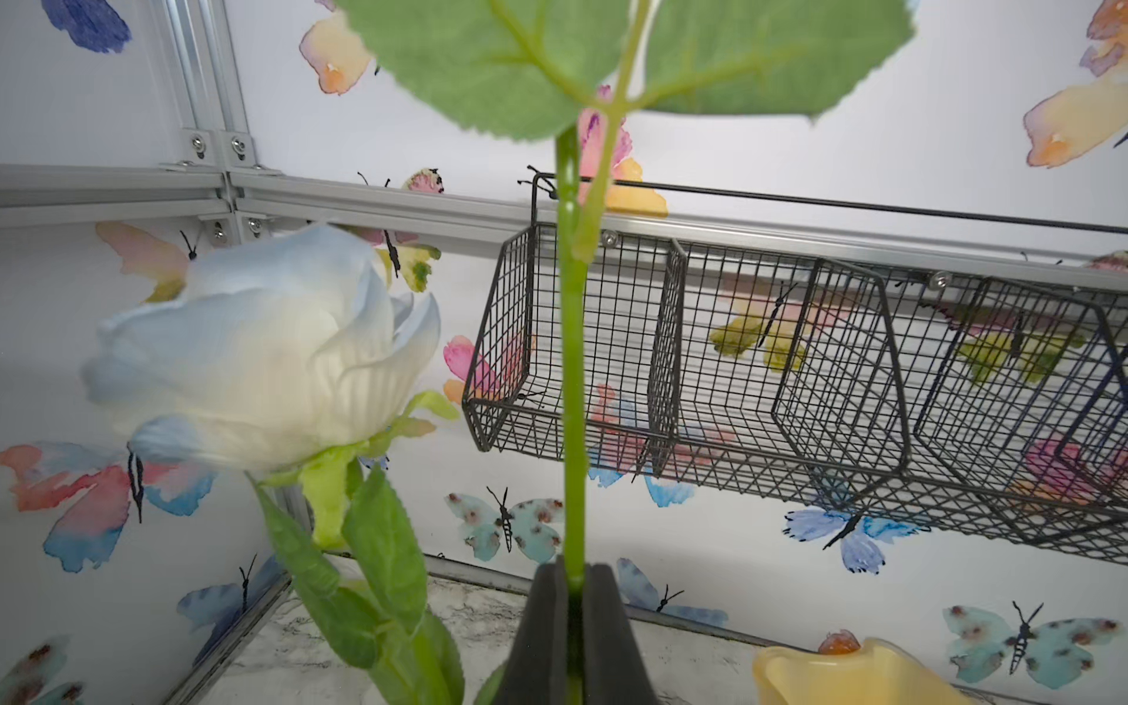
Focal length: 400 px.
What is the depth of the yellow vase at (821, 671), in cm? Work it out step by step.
Actual span: about 9.0 cm
Edge pixels: (753, 671), (932, 671)
Apparent span = 932 - 753 = 179 px
Depth = focal length * actual span / apparent span = 400 * 9.0 / 179 = 20.1 cm
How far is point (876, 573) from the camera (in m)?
0.409
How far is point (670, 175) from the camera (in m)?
0.308
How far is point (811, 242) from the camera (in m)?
0.292
